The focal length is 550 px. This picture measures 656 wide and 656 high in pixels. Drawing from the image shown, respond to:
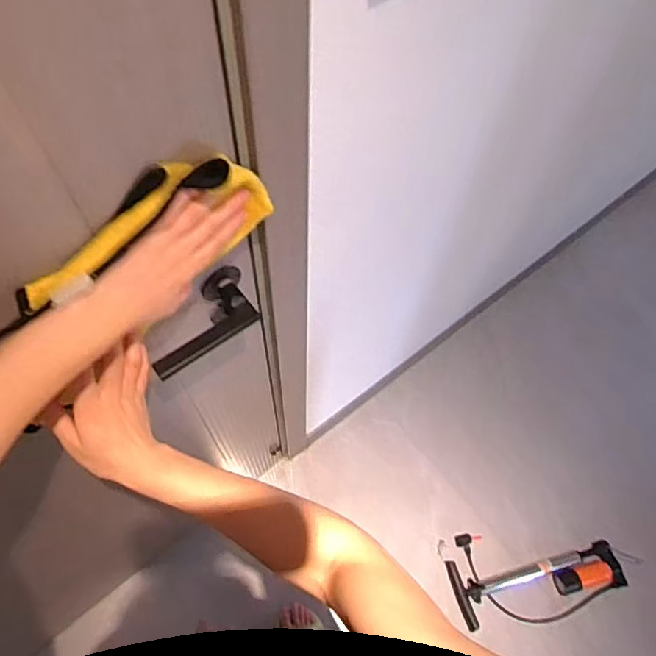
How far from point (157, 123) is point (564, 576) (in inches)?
57.29

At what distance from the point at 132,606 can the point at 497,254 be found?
1463 millimetres

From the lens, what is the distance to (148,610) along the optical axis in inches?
54.82

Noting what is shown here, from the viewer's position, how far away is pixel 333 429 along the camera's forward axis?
5.309ft

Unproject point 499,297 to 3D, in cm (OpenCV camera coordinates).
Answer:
(56.9, -10.1, 182.2)

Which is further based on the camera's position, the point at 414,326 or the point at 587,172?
the point at 587,172

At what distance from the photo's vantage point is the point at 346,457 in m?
1.587

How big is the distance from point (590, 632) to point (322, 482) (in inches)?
30.26

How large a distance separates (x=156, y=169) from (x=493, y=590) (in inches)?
53.77

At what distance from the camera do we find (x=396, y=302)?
1.583 metres

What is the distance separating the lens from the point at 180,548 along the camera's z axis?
139.2 centimetres

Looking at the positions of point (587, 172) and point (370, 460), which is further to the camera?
point (587, 172)

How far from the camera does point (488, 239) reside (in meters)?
1.742

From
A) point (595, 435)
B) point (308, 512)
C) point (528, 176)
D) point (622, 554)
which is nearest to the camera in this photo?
point (308, 512)

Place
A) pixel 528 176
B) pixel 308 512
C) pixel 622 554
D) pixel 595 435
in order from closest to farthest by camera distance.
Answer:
pixel 308 512, pixel 622 554, pixel 595 435, pixel 528 176

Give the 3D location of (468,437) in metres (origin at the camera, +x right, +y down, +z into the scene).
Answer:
(0.408, 0.318, 1.604)

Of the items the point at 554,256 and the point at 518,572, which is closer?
the point at 518,572

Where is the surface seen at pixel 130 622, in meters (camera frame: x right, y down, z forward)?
(-0.497, 0.741, 1.384)

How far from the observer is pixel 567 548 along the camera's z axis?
142.0 cm

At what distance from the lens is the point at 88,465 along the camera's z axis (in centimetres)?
54.0

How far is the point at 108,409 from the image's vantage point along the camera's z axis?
1.771ft

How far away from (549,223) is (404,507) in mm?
1132

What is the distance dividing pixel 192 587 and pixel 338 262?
0.946m
